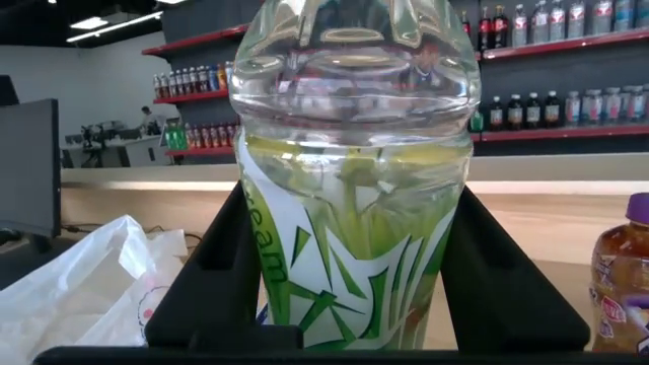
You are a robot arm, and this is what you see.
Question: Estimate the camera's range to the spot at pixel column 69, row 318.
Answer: 0.48 m.

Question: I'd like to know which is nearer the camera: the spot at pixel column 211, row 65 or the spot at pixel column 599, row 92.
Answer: The spot at pixel column 599, row 92.

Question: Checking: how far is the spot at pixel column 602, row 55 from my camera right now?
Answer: 1.52 m.

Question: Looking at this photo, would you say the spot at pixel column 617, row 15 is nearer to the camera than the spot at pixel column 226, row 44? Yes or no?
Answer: Yes.

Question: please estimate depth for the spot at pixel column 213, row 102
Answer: 2.39 m.

